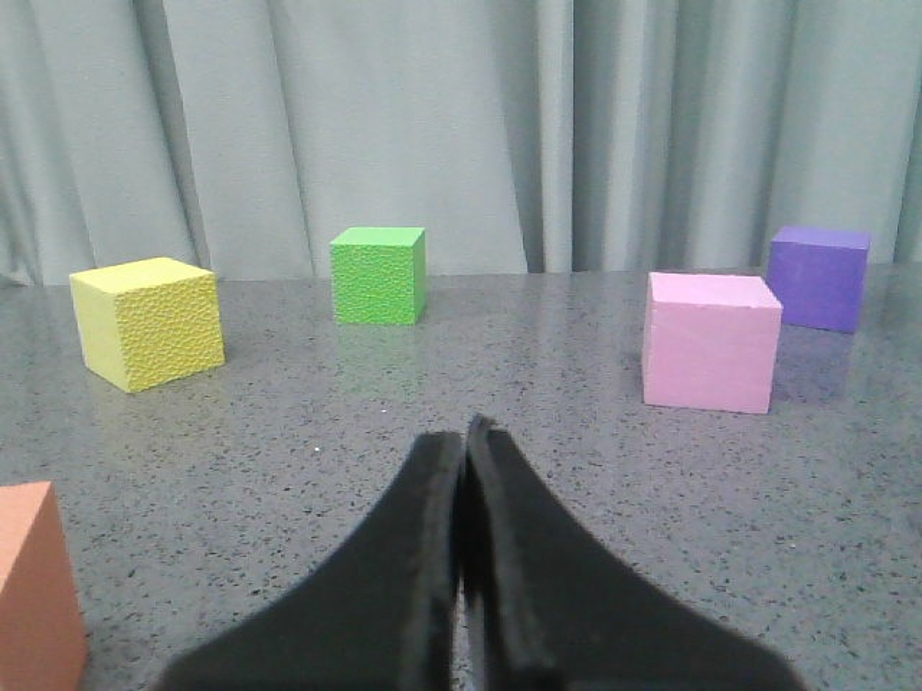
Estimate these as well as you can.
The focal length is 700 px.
Prompt: Sweeping your eyes across from the right edge, would the yellow cube at column 149, row 323 be seen before or after the midpoint?
Response: after

Prompt: Which would be the incorrect pick if the instruction was 'take the one on the left in this view', the yellow cube at column 149, row 323 or the purple cube at column 817, row 265?
Response: the purple cube

Prompt: Which way, right or left, is the wrong direction to pan the camera to centre the purple cube at column 817, row 265?
Response: left

